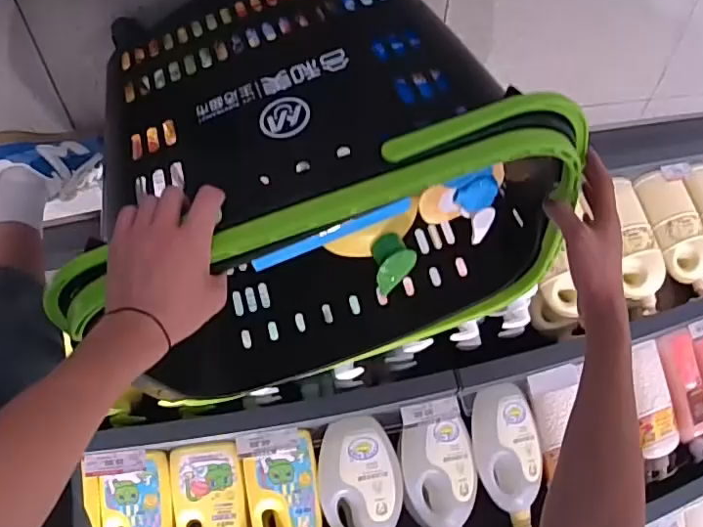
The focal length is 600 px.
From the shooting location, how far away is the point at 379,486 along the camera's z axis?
0.914 meters

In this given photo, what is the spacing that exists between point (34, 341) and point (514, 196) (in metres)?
0.590

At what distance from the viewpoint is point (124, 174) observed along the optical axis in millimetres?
556

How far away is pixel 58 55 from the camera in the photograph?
0.724 meters

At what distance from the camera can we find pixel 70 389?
0.340m

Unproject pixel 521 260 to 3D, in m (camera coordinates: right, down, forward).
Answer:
(0.211, -0.003, 0.715)

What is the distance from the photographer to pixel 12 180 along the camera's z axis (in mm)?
773

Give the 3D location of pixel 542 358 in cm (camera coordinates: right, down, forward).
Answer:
(36.9, 16.8, 108.1)

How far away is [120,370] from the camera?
37.6 cm

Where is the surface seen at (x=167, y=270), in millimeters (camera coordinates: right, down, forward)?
(-134, 5, 424)

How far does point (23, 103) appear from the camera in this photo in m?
0.763

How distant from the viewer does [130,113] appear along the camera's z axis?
592mm

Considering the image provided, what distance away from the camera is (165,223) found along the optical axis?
43.6 centimetres
